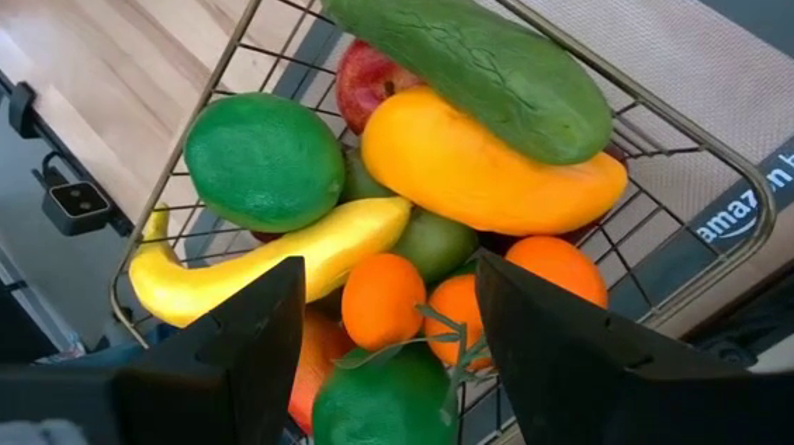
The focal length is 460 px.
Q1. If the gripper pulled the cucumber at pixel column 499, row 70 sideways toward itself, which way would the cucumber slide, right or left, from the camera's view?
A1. left

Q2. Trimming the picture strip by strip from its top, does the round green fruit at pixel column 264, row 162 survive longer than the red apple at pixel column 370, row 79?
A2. yes

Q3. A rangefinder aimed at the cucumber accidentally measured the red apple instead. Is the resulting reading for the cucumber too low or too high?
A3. too high

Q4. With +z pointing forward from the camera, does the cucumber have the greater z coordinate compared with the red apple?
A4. no

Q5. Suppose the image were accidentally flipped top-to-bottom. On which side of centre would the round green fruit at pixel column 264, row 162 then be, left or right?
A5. left

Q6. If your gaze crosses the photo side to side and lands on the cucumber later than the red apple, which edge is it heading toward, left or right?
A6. right

